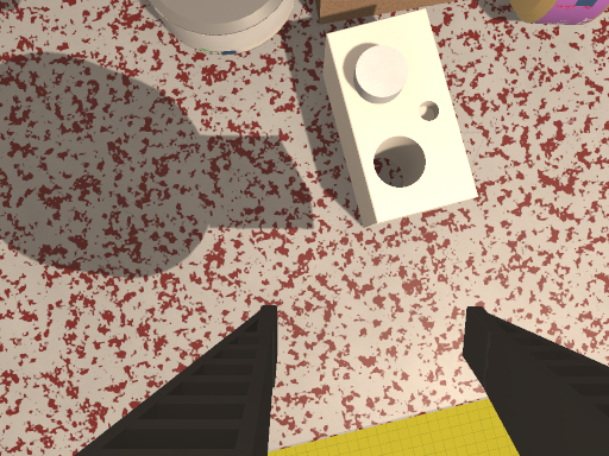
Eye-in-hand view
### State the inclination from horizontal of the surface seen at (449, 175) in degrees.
0°

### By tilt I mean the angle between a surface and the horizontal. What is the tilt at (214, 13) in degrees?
0°

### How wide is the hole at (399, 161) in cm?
2.4 cm

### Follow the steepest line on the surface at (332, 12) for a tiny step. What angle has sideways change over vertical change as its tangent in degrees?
0°

